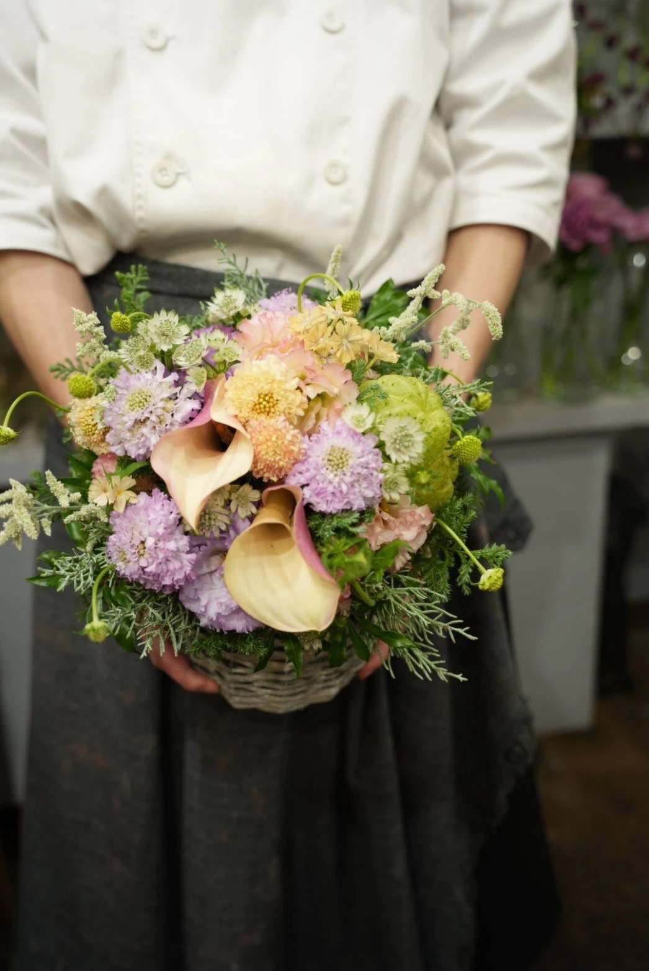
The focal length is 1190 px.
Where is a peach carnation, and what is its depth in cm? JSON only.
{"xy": [400, 528], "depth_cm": 87.3}
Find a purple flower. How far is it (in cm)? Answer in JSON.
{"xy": [339, 469], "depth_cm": 83.2}
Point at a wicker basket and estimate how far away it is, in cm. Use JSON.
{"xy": [279, 680], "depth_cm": 95.9}
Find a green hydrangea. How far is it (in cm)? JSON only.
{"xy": [410, 406], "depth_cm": 86.0}
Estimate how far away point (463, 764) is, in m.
1.301
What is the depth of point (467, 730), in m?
1.288
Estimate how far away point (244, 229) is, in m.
1.069
